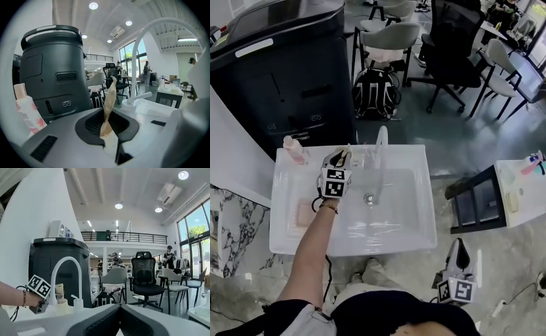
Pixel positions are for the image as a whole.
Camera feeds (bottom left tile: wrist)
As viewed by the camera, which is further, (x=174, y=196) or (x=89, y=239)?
(x=89, y=239)

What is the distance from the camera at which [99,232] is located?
623.0 cm

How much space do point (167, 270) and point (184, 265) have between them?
4159mm

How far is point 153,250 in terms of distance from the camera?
18.969ft

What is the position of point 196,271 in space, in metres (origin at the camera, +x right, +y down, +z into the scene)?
(5.158, 0.949, 2.992)

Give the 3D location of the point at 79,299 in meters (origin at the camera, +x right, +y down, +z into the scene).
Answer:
(-0.155, 0.261, 0.437)

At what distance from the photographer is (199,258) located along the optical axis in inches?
115.32

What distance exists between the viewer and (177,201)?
12.517 feet

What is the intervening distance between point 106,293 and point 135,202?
21.958ft

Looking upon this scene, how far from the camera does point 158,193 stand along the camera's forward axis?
4.25 meters

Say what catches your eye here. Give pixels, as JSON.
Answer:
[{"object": "beige cup", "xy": [61, 306]}]

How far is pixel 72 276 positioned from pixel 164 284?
145.9 cm

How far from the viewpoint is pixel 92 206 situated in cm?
640.1

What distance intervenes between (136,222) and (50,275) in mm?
6611

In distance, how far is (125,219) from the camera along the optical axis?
6171mm

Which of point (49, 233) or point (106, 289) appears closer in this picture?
point (106, 289)

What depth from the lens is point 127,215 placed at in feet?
20.15

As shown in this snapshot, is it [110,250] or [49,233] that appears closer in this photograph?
[49,233]
